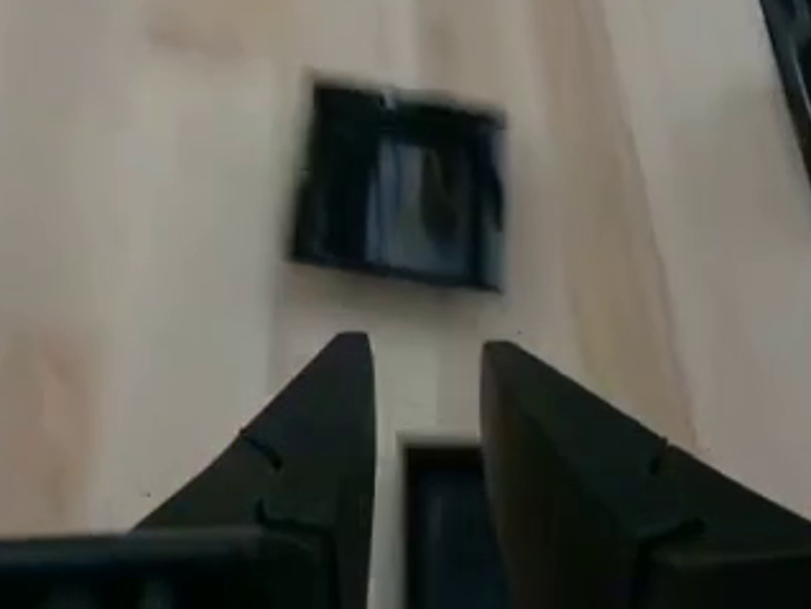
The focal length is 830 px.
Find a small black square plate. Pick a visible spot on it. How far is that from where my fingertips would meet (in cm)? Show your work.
Where the fingertips would meet: at (438, 374), depth ~ 11.0 cm
Small black square plate: at (396, 217), depth ~ 23.3 cm
Forward = object depth - fingertip depth = 23.3 - 11.0 = 12.3 cm
Right of the fingertips ~ 0.0 cm
Down from the fingertips ~ -2.2 cm
Total distance = sqrt(forward**2 + right**2 + down**2) = sqrt(12.3**2 + 0.0**2 + (-2.2)**2) = 12.5 cm
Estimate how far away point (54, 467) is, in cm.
20.1
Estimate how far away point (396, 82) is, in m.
0.268
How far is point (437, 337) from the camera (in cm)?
23.4
